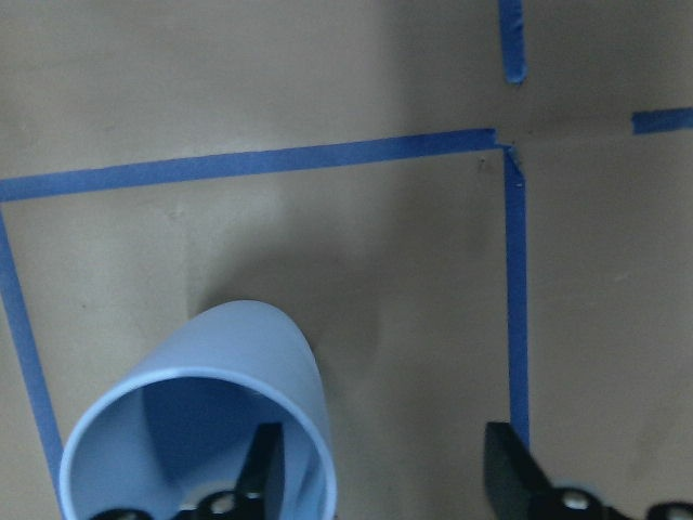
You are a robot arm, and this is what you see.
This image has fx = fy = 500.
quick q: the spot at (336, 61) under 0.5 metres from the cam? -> yes
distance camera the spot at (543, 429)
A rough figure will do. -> 0.26 metres, roughly.
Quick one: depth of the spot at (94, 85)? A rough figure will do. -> Depth: 0.21 metres.
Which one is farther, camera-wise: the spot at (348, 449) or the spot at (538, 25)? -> The spot at (348, 449) lies farther out.
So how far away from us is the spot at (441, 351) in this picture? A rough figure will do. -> It's 0.25 metres away.
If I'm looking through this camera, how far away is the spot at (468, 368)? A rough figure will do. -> Looks like 0.25 metres.
